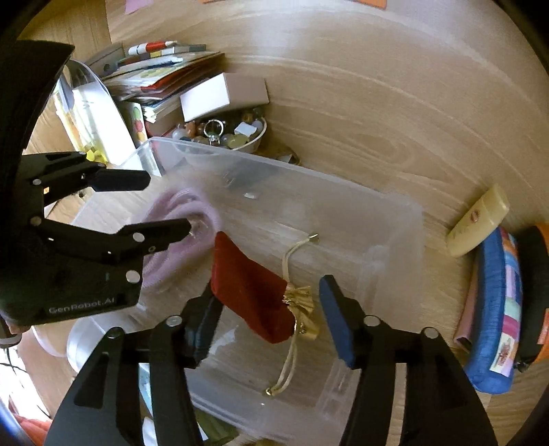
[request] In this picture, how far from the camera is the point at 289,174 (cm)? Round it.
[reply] 15 cm
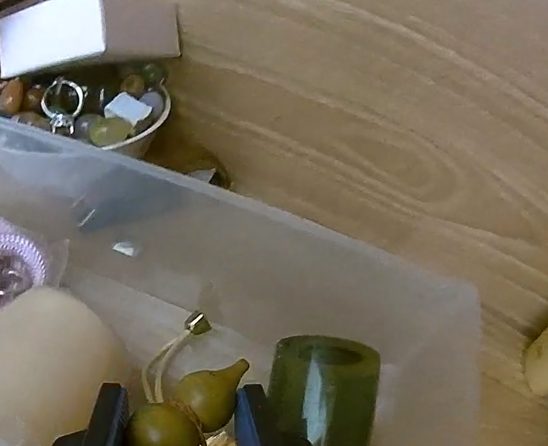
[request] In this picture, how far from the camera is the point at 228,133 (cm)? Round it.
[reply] 27 cm
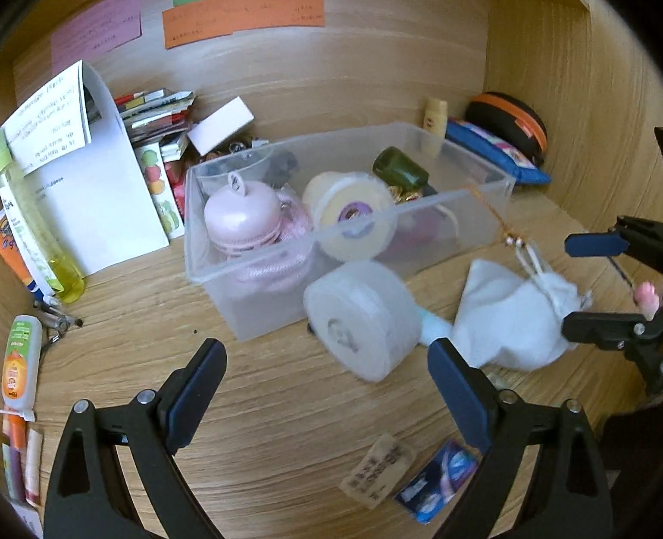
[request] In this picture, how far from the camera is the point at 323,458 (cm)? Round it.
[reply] 12 cm
